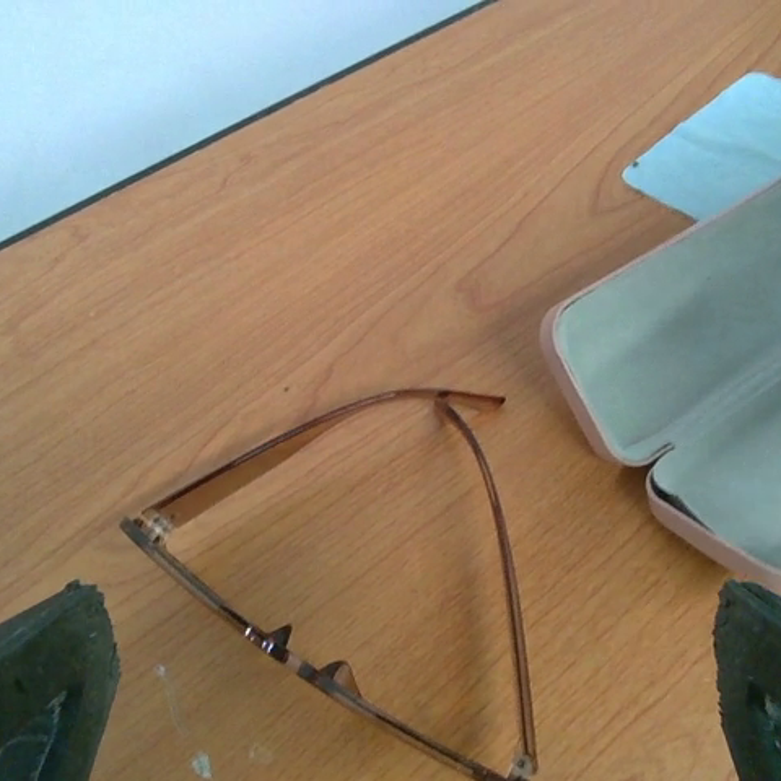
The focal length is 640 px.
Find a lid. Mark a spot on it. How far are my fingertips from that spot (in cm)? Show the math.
Where the fingertips would meet: pixel (410, 625), depth ≈ 9.5 cm
Lid: pixel (654, 342), depth ≈ 25.5 cm
Ahead = object depth − fingertip depth = 25.5 − 9.5 = 16.0 cm
Right of the fingertips ≈ 10.0 cm
Down from the fingertips ≈ -5.5 cm
Distance = √(ahead² + right² + down²) = √(16.0² + 10.0² + (-5.5)²) = 19.7 cm
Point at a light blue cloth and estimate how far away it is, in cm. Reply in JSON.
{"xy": [767, 122], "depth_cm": 36.3}
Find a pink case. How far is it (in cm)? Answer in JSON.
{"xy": [744, 365], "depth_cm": 26.2}
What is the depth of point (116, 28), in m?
0.35
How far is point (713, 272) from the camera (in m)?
0.26
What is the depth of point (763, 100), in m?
0.37
